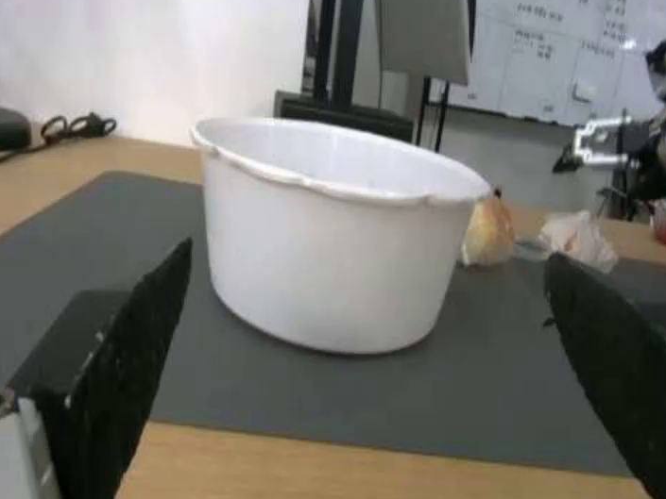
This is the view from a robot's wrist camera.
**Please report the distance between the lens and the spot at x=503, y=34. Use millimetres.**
About 2795 millimetres

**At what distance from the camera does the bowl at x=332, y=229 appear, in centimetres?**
About 26.2 centimetres

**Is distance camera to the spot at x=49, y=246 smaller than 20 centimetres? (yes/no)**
No

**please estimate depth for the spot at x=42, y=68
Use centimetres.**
About 72.5 centimetres

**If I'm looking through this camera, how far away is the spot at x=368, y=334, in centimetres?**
About 29.5 centimetres

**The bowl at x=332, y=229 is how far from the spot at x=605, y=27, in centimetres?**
About 324.8 centimetres

